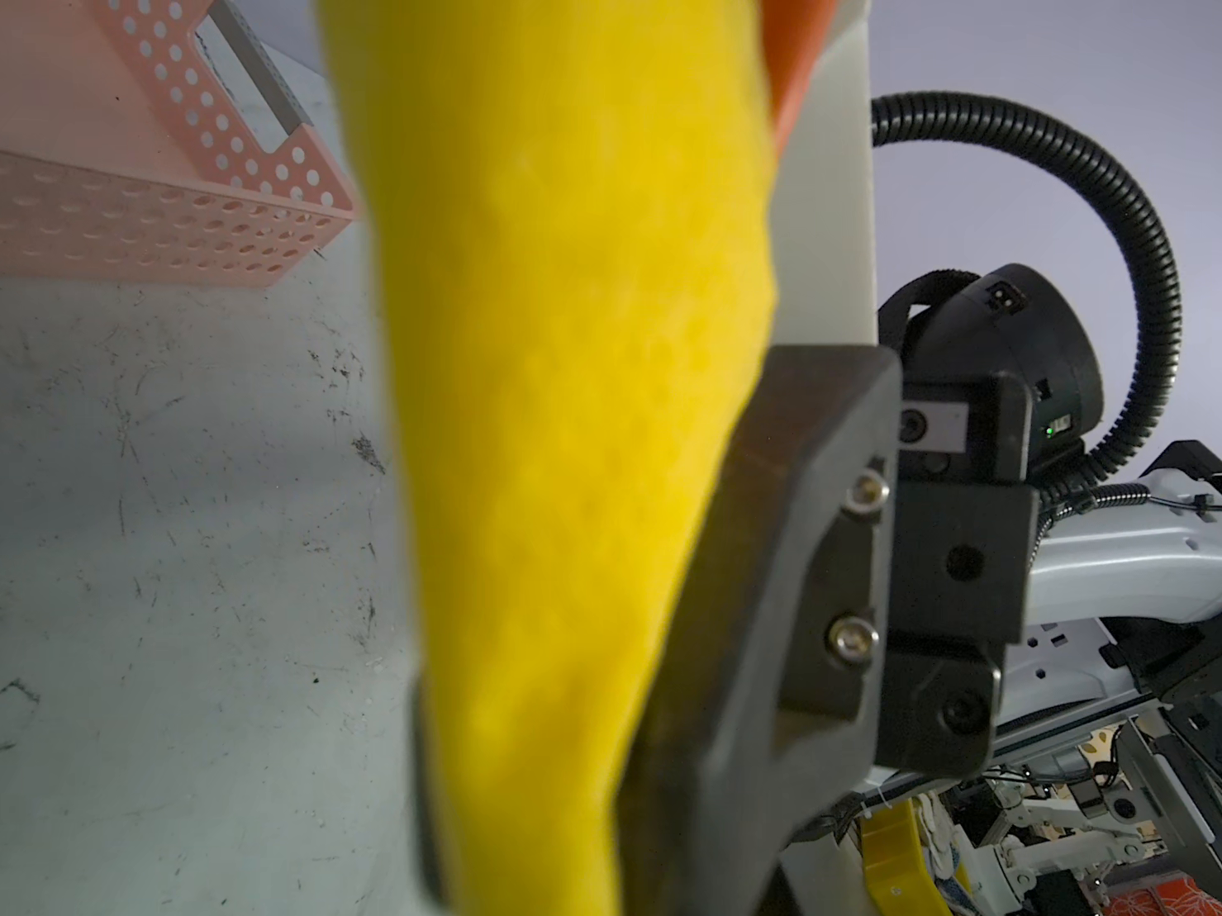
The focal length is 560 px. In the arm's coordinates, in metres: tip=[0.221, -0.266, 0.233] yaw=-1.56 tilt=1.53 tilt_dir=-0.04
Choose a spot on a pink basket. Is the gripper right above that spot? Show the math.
Pink basket: pixel (68, 159)
Where the gripper would land: (664, 810)
Error right in the image ≈ -0.202 m
Error up in the image ≈ 0.186 m
Image right, in the arm's axes = (cos(yaw), sin(yaw)) = (cos(-1.56), sin(-1.56)) = (0.011, -1.000)
Image up, in the arm's axes = (-sin(yaw), cos(yaw)) = (1.000, 0.011)
Move = error right × image right + error up × image up = -0.202 × (0.011, -1.000) + 0.186 × (1.000, 0.011) = (0.184, 0.204) m
Target = tip + move = (0.221, -0.266) + (0.184, 0.204) = (0.405, -0.062) m
Distance to move = √(0.184² + 0.204²) = 0.275 m
Lined up (within 0.02 m)? 0.275 ≥ 0.02, so no
